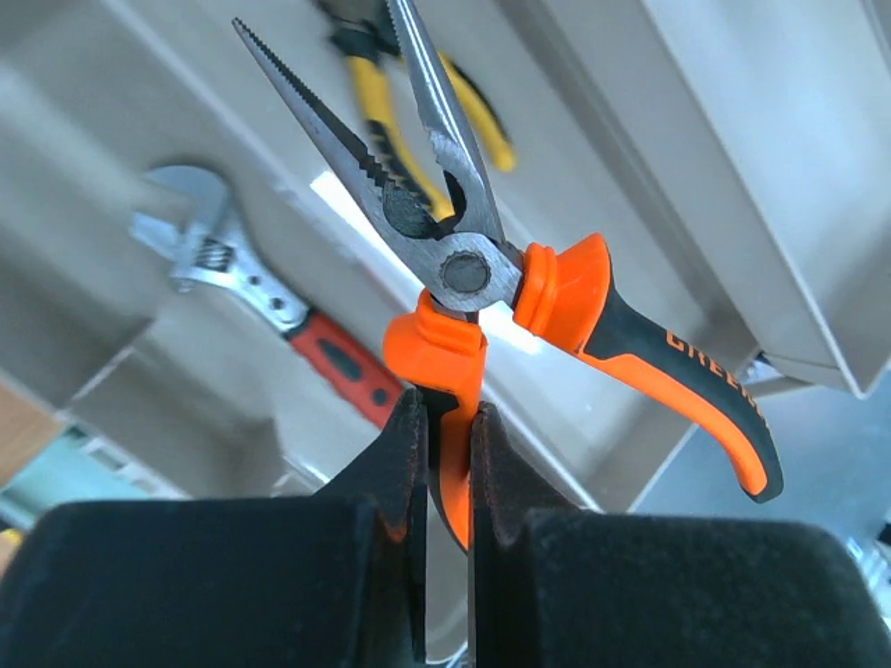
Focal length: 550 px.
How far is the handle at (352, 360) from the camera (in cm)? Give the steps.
Physical size: about 3.3 cm
Endpoints: (332, 383), (364, 348)
Size in pixels = sqrt((364 - 332)^2 + (383 - 348)^2) = 47 px
Depth = focal length * physical size / size in pixels = 550 * 3.3 / 47 = 38.6 cm
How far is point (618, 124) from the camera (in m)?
0.28
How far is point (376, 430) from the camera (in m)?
0.41
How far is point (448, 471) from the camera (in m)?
0.13
